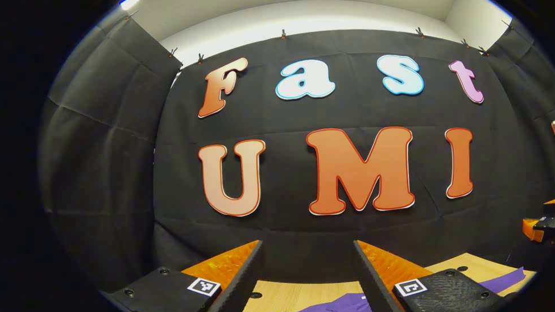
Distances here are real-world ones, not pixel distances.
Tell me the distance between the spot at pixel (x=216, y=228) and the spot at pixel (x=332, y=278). They're about 551 mm apart.
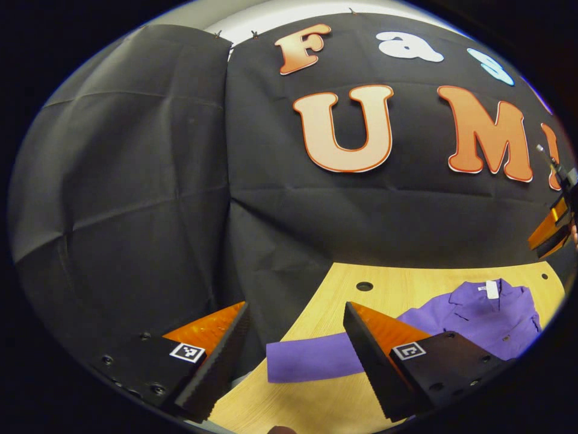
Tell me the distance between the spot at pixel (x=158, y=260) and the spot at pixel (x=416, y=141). They're about 920 mm apart.
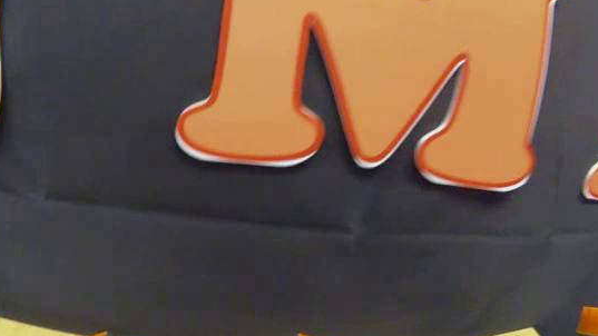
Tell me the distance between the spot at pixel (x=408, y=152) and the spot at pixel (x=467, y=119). They're about 74 mm apart.
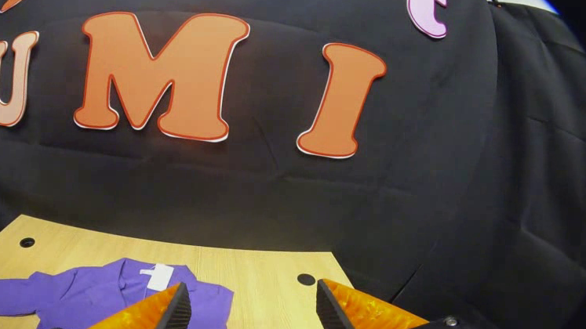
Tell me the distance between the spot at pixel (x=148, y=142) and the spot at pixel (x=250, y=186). They're about 268 mm apart.
